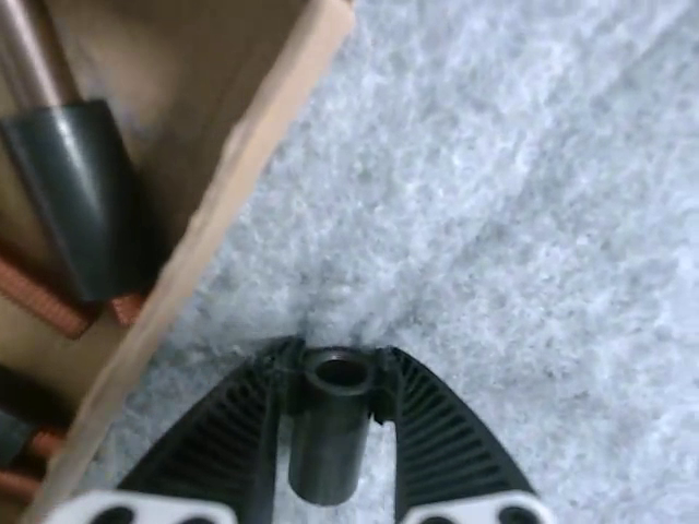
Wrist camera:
[request] How far into the scene is the black sleeve at pixel (330, 431), counting from the camera?
(1) 9.2 inches (2) 4.6 inches
[reply] 2
[request] Of the two, the spot at pixel (169, 376) and the spot at pixel (139, 164), which one is farther back?
(1) the spot at pixel (169, 376) (2) the spot at pixel (139, 164)
[reply] 1
[request] Please report the distance between the lens and the spot at pixel (226, 335).
(1) 5.4 inches (2) 8.0 inches
[reply] 1
[request] closest to cam between the spot at pixel (204, 376) and the spot at pixel (89, 265)?
(1) the spot at pixel (89, 265) (2) the spot at pixel (204, 376)
[reply] 1
[request] Depth of the spot at pixel (347, 293) from the viewer?
(1) 10.2 inches (2) 5.4 inches (3) 2.9 inches
[reply] 2
[request] Does the spot at pixel (97, 252) sit beyond the 2.9 inches mark from the camera?
(1) No (2) Yes
[reply] 2
[request] Compute the norm of the vector from the black sleeve at pixel (330, 431) to the spot at pixel (89, 265).
(1) 1.8 inches (2) 2.6 inches (3) 1.3 inches
[reply] 2
